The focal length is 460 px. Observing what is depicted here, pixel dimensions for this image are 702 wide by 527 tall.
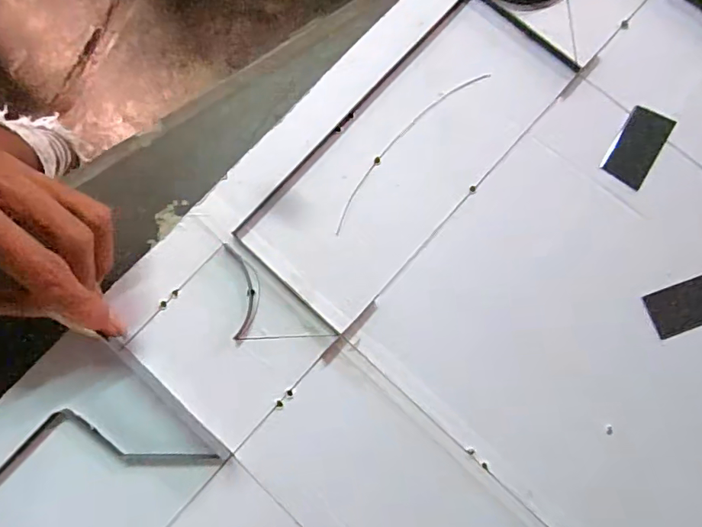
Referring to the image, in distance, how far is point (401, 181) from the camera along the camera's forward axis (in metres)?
0.26

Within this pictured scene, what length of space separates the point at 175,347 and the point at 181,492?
71 mm

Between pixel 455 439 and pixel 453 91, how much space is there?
7.49 inches

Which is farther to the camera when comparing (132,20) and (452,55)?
(132,20)

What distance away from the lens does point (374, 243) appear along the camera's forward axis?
25.3 cm

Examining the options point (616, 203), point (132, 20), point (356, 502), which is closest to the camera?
point (356, 502)

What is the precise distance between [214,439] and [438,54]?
24.4 centimetres

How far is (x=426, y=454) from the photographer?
0.761 ft

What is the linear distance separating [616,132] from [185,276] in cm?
25.1

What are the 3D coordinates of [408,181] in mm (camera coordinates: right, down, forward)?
(32, -46, 259)

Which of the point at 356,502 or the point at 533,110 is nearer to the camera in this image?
the point at 356,502

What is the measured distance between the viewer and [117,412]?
239mm

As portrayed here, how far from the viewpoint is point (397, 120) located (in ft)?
0.86

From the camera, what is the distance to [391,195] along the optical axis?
258 mm

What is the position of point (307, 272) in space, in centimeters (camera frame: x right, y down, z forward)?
(-2.3, 0.5, 25.0)

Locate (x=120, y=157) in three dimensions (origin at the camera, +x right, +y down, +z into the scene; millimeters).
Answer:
(-139, -64, 281)

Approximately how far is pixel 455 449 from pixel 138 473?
15.9 cm

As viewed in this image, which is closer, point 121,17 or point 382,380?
point 382,380

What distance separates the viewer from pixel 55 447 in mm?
235

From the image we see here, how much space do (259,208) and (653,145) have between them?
22.2 centimetres

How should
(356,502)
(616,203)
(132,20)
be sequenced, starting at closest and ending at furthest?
1. (356,502)
2. (616,203)
3. (132,20)

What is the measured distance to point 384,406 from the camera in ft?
0.78

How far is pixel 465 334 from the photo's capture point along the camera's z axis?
25.2 centimetres
